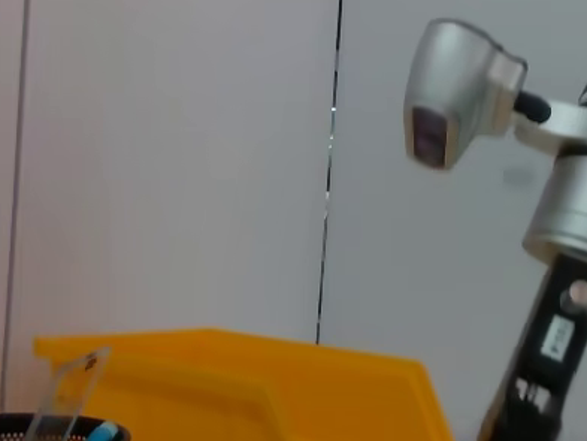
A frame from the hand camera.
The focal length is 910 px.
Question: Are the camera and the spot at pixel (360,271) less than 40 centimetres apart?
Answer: nope

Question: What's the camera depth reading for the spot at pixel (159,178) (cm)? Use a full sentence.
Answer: The distance from the camera to the spot at pixel (159,178) comes out to 71.0 centimetres.

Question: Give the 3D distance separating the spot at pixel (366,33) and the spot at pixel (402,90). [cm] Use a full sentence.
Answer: The estimated distance from the spot at pixel (402,90) to the spot at pixel (366,33) is 7.2 centimetres.

